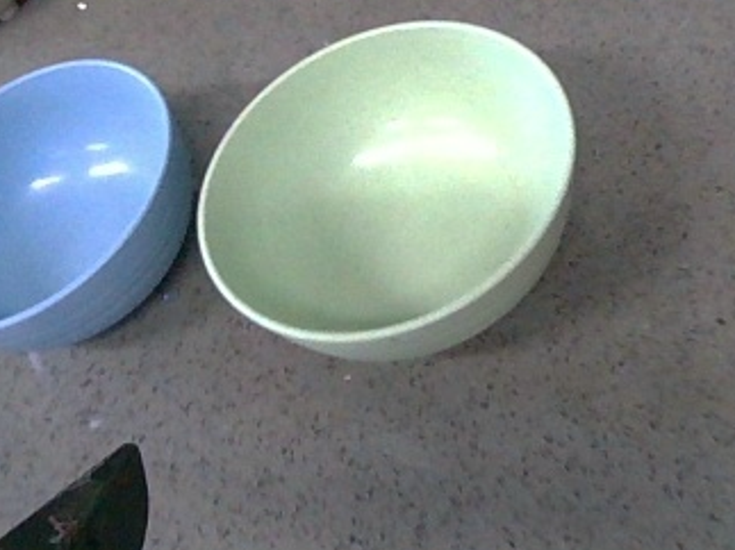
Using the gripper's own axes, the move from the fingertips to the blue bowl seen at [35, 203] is 7.2 inches left, 4.2 inches down and 11.3 inches forward.
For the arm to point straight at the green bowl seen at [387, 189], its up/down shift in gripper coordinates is 3.2 inches down.
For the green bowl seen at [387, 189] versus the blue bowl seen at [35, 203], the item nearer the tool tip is the green bowl.
